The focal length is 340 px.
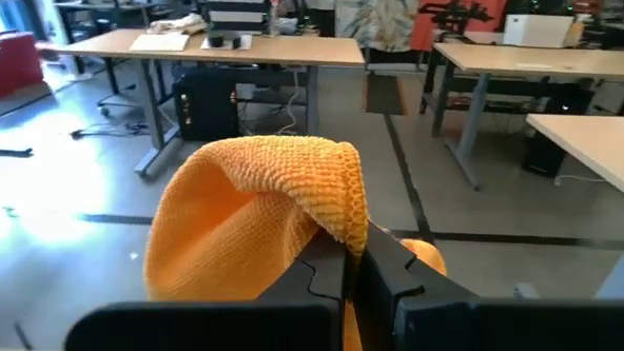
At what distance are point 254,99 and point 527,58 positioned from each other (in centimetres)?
213.0

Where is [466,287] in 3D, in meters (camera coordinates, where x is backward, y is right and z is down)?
(-1.737, 0.790, 0.571)

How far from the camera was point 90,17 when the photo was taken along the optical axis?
3.067 metres

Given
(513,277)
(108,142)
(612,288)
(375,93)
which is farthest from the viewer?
(375,93)

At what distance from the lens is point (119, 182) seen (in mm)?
2454

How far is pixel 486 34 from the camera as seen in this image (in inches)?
119.35

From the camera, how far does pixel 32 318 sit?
154.3 centimetres

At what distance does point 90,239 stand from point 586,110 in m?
3.492

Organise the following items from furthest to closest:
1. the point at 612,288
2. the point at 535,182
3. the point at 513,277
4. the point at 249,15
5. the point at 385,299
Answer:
1. the point at 535,182
2. the point at 249,15
3. the point at 513,277
4. the point at 612,288
5. the point at 385,299

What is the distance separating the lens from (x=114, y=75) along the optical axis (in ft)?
11.828

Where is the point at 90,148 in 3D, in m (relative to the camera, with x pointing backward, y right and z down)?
(-2.852, -1.844, -0.228)

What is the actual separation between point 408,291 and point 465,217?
2399 mm

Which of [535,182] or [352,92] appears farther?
[352,92]

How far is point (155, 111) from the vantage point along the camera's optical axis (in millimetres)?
2597

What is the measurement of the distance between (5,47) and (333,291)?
505.9 centimetres

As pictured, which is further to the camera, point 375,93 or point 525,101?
point 375,93

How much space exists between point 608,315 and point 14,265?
7.910ft

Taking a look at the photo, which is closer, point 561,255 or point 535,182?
point 561,255

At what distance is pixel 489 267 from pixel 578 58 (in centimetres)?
174.6

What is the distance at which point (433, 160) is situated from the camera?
287.3 cm

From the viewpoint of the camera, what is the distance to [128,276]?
174.6cm

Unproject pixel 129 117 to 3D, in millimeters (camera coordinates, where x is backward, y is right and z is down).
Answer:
(-3356, -1789, -568)

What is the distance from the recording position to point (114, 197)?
2.300m
